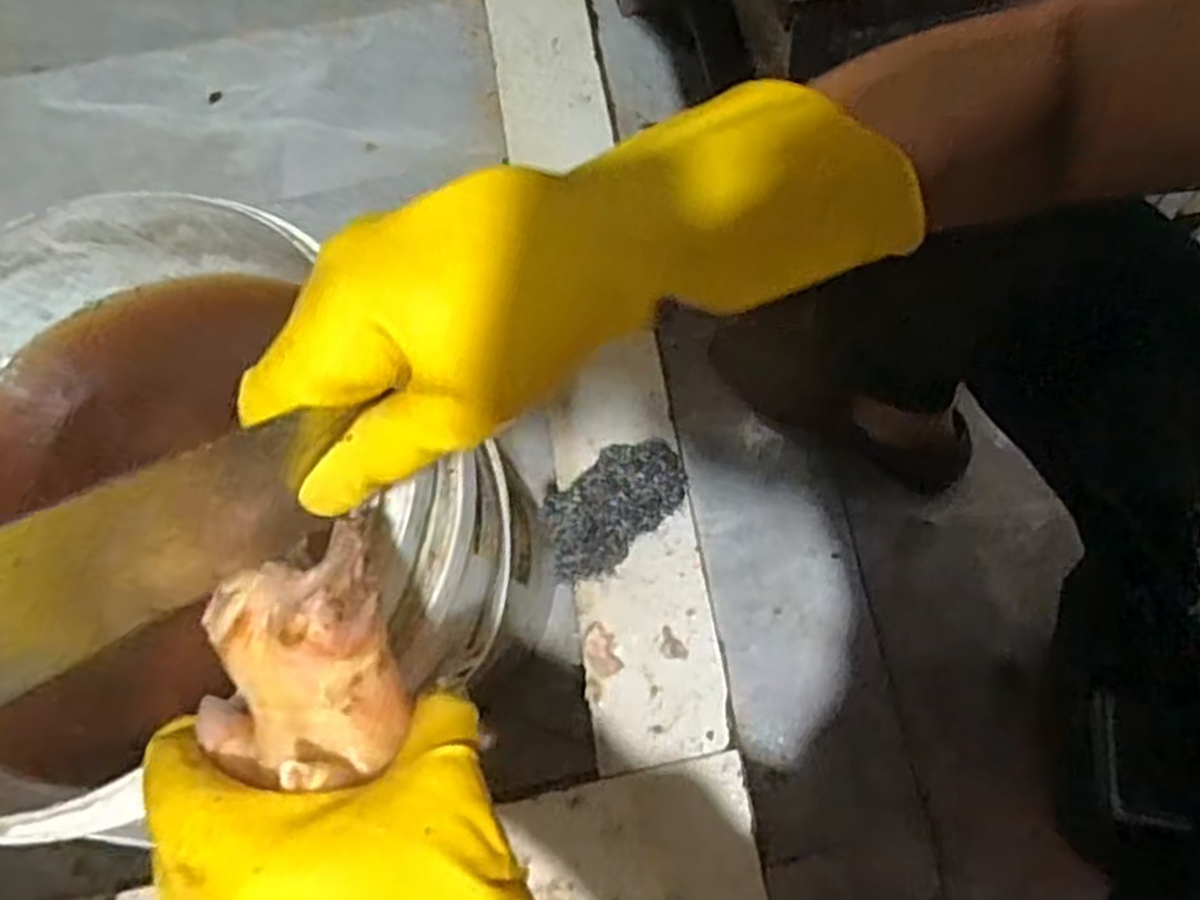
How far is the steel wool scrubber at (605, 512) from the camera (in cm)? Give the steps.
Edges: (551, 551), (681, 461)
Actual size ~ 10.7 cm
Apparent size = sqrt((681 - 551)**2 + (551 - 461)**2) = 158 px
Focal length ~ 840 px
Distance = focal length * actual size / apparent size = 840 * 10.7 / 158 = 56.9 cm
